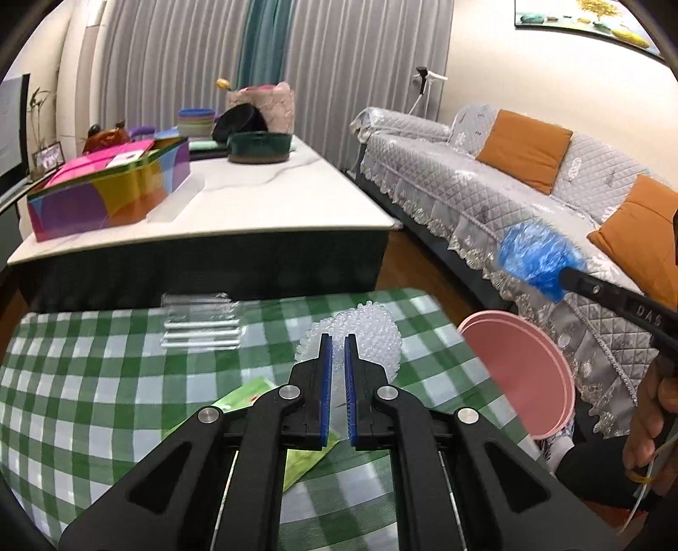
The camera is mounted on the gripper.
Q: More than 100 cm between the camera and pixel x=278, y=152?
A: No.
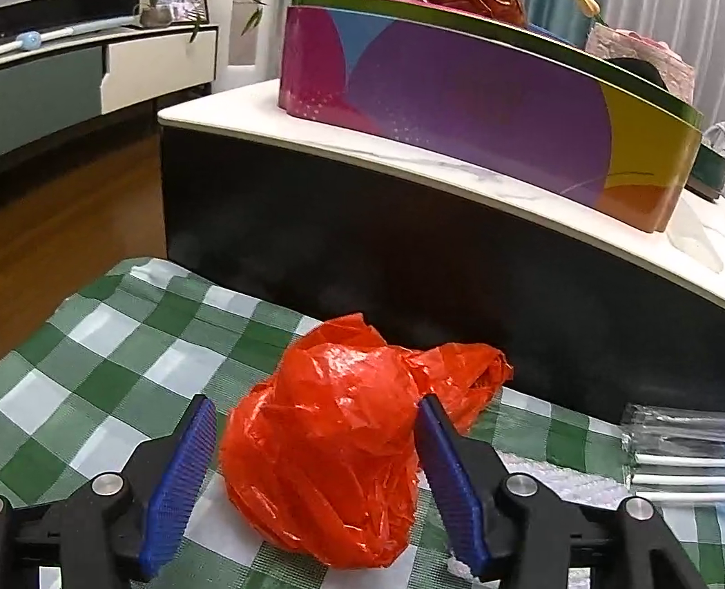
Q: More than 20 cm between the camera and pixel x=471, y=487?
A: No.
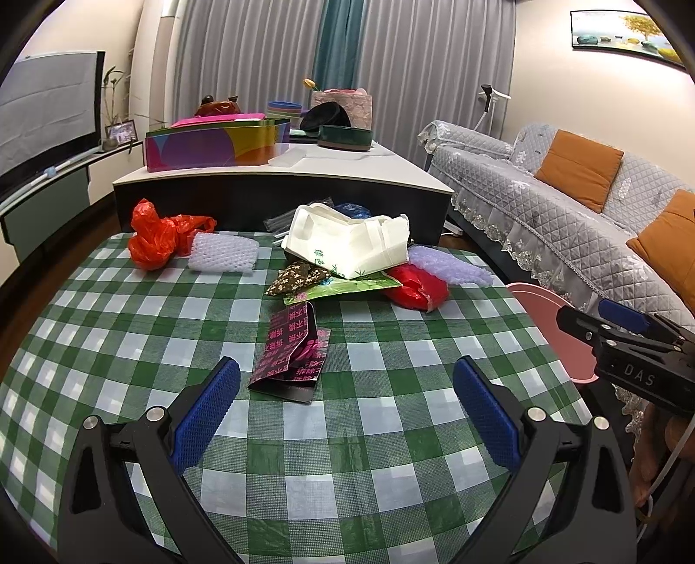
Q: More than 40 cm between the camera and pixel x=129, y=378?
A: No.
